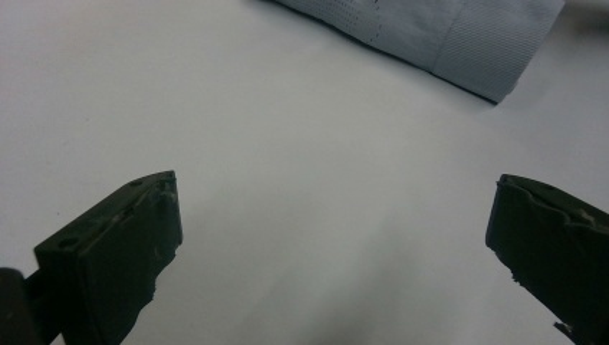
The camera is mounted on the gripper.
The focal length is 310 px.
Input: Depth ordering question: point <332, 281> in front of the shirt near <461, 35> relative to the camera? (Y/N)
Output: Y
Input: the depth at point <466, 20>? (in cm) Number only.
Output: 21.1
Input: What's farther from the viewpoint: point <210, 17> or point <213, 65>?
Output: point <210, 17>
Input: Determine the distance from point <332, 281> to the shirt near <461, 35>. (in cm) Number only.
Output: 18.8
